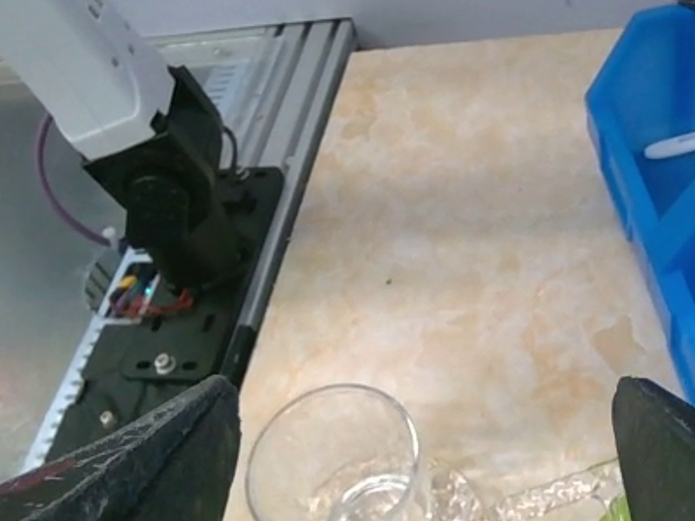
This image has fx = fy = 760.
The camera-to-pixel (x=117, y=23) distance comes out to 0.44 m.
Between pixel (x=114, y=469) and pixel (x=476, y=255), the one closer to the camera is pixel (x=114, y=469).
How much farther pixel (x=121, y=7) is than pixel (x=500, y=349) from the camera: 0.34 m.
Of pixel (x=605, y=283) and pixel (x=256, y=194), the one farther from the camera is pixel (x=256, y=194).
